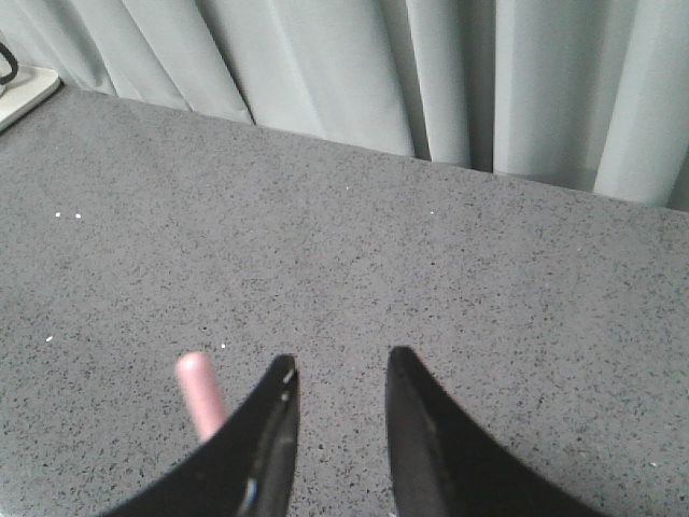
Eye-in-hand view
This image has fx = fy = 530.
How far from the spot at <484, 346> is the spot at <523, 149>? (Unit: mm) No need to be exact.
185 millimetres
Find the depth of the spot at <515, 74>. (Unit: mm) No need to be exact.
400 millimetres
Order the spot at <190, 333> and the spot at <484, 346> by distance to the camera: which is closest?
the spot at <484, 346>
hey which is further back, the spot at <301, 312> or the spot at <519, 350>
the spot at <301, 312>
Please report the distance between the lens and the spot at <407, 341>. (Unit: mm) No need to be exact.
376 millimetres
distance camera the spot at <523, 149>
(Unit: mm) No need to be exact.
452 millimetres
